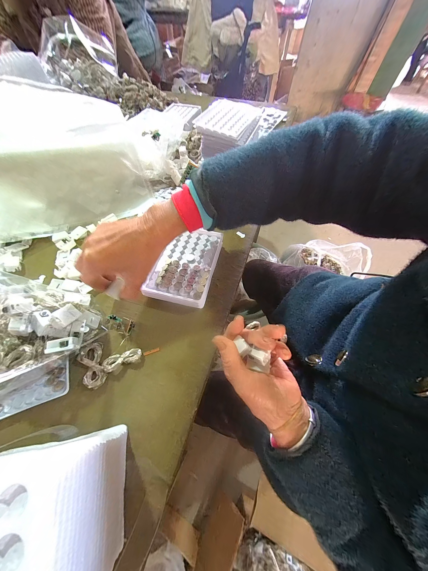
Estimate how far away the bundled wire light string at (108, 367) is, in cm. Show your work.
Opposite edges: (83, 385), (140, 349)
Real size ≈ 8.8 cm
Apparent size = √((140 − 83)² + (385 − 349)²) = 67 px
Focal length ≈ 190 px
Distance = focal length × real size ÷ apparent size = 190 × 8.8 ÷ 67 = 25.0 cm
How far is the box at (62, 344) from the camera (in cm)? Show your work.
Opposite edges: (44, 348), (80, 342)
Real size ≈ 4.1 cm
Apparent size = √((80 − 44)² + (348 − 342)²) = 36 px
Distance = focal length × real size ÷ apparent size = 190 × 4.1 ÷ 36 = 21.6 cm
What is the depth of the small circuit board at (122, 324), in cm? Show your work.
Opposite edges: (106, 319), (134, 328)
Real size ≈ 4.1 cm
Apparent size = √((134 − 106)² + (328 − 319)²) = 29 px
Distance = focal length × real size ÷ apparent size = 190 × 4.1 ÷ 29 = 26.9 cm
